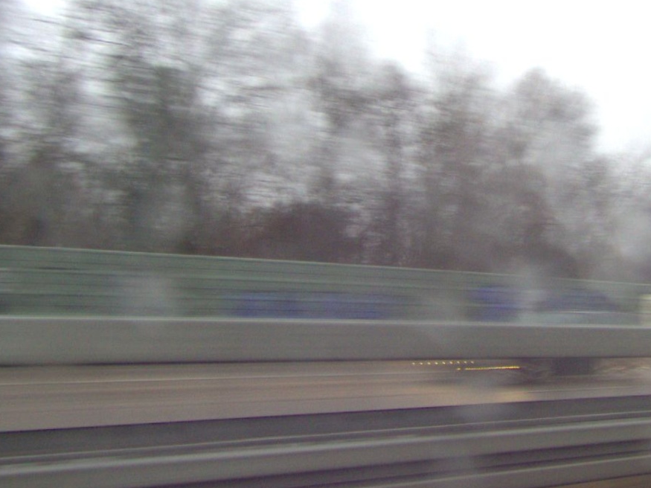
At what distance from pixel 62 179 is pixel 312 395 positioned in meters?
21.1

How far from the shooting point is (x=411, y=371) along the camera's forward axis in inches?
146

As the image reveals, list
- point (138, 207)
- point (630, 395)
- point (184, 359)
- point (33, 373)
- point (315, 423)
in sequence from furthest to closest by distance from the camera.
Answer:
point (138, 207) > point (630, 395) > point (315, 423) > point (184, 359) > point (33, 373)

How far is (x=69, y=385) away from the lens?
291 centimetres

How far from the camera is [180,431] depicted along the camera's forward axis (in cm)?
373

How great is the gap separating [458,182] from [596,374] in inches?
769

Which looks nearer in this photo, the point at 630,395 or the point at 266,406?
the point at 266,406

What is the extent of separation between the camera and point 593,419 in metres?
4.06

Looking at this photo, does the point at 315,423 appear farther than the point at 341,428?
No

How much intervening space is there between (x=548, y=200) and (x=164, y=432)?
70.8 feet

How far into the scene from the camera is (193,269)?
757 inches

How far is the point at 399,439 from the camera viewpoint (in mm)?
3891

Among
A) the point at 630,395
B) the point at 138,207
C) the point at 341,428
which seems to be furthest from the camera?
the point at 138,207

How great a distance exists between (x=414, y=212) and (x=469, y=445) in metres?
20.0

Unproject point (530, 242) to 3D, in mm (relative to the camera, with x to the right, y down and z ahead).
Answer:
(7700, -54, 26982)

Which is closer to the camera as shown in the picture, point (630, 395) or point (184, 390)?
point (184, 390)

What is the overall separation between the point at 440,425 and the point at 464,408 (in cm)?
42

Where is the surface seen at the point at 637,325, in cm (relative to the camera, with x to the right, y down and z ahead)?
(193, 48, 437)

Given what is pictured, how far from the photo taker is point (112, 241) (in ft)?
72.5

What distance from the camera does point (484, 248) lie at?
23.6 metres

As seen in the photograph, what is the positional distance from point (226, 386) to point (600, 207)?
28560 millimetres

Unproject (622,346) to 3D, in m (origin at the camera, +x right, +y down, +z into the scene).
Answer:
(1.77, 0.58, 4.21)

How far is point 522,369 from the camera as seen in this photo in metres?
4.01
